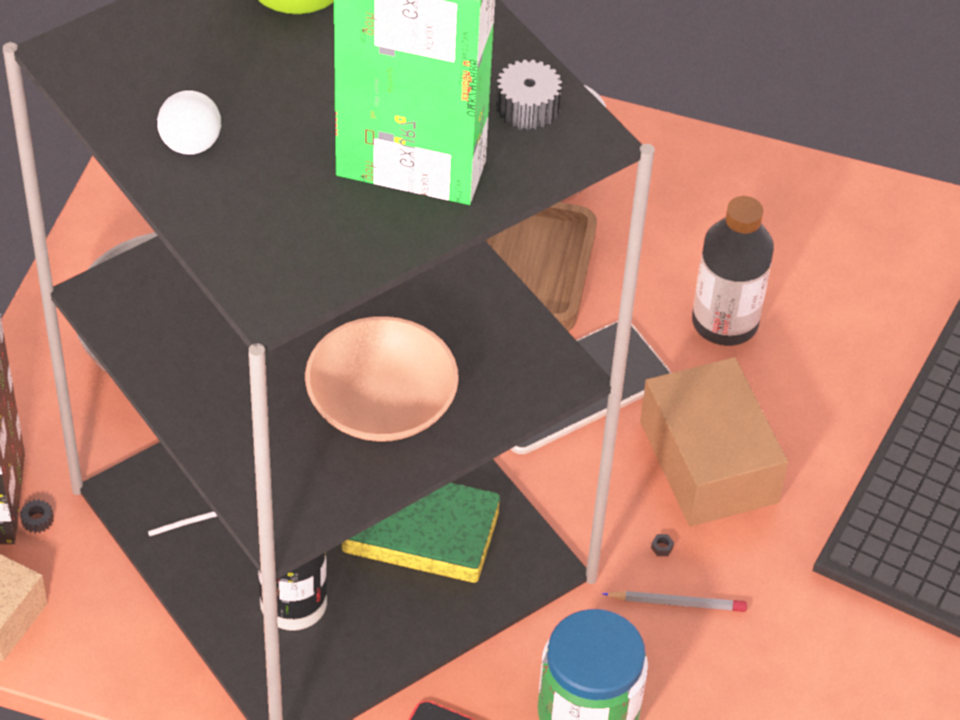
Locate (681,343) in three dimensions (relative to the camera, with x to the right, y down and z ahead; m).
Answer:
(0.174, -0.014, 2.198)

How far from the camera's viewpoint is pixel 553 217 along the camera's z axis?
2.275m

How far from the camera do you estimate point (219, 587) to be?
2.019 metres

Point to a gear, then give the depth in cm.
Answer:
[33,510], 206.0 cm

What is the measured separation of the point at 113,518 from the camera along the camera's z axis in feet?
6.745

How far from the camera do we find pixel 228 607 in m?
2.008

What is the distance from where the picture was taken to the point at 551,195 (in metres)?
1.618

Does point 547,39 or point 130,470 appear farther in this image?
point 547,39

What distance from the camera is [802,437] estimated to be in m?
2.141

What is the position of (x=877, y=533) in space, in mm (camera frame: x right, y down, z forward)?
(322, 140, 2063)

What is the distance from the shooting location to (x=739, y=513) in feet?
6.856

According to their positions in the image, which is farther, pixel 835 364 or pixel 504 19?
pixel 835 364

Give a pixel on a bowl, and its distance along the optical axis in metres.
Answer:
(381, 378), 1.833 metres

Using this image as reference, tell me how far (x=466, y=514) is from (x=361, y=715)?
18.7 centimetres

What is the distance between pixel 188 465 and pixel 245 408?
6.3 centimetres

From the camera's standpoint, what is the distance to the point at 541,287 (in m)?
2.227

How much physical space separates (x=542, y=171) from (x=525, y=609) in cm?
50.1

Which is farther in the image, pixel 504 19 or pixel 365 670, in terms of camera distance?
pixel 365 670

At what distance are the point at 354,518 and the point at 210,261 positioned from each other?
266mm
